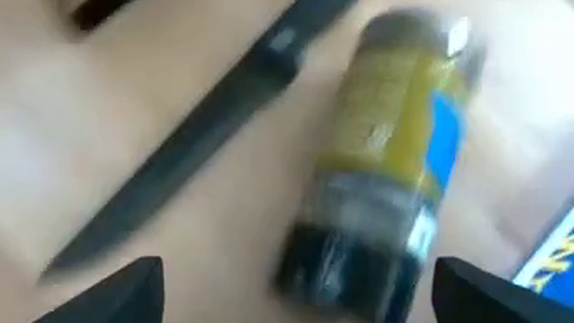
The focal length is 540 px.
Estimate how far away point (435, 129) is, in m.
0.175
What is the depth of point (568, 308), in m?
0.080
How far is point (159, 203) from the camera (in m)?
0.191
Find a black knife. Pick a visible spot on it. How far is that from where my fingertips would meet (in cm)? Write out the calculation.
Where the fingertips would meet: pixel (304, 278), depth ≈ 10.9 cm
Black knife: pixel (261, 76), depth ≈ 20.6 cm
Forward = object depth - fingertip depth = 20.6 - 10.9 = 9.7 cm
Right of the fingertips ≈ -0.7 cm
Down from the fingertips ≈ -6.0 cm
Total distance = √(forward² + right² + down²) = √(9.7² + (-0.7)² + (-6.0)²) = 11.4 cm
